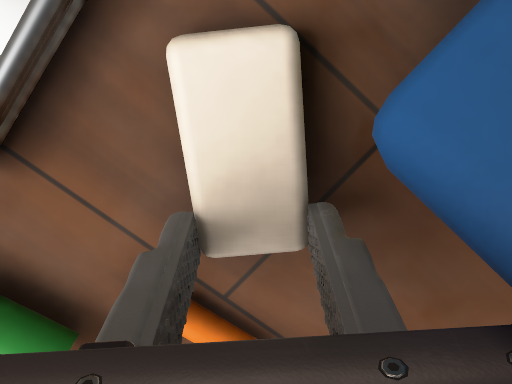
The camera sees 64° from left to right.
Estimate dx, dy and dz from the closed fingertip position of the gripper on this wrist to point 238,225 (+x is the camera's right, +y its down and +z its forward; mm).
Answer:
(-5, -2, -7)

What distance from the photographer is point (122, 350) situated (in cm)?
7.5

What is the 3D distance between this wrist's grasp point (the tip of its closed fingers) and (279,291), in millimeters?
48

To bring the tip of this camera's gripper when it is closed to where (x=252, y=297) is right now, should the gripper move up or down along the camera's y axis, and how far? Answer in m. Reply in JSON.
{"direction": "down", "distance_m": 0.036}

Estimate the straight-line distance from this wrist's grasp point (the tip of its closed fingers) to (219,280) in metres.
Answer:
0.044

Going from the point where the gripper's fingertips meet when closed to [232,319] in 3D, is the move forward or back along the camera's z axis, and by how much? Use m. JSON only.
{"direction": "forward", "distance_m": 0.039}

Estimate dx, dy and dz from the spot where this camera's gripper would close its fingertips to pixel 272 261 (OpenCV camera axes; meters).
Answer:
(0.009, 0.017, 0.026)

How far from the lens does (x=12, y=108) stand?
155 millimetres

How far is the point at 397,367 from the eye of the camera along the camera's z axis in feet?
0.217

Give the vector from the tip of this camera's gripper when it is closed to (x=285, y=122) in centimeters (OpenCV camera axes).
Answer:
(1.1, -3.9, -2.3)

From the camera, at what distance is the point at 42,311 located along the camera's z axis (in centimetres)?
20.1

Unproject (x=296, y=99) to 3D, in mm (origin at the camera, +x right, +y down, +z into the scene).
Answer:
(14, -31, 138)

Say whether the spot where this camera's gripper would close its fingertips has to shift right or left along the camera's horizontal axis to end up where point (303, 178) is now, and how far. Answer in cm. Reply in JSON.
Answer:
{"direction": "right", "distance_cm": 1.9}

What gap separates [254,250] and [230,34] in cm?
7.9

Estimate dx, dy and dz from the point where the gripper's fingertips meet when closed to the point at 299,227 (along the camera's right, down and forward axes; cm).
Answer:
(1.8, -0.1, -0.7)

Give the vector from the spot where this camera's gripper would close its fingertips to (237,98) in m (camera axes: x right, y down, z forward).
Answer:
(-0.005, -0.046, -0.026)

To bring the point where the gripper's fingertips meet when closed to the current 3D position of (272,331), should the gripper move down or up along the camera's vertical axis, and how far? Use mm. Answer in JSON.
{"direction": "down", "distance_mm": 55}

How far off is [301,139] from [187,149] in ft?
0.133

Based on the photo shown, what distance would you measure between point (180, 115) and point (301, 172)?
4.7 centimetres

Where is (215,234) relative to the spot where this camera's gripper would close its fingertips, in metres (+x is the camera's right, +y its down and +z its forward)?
(-0.014, 0.001, -0.006)
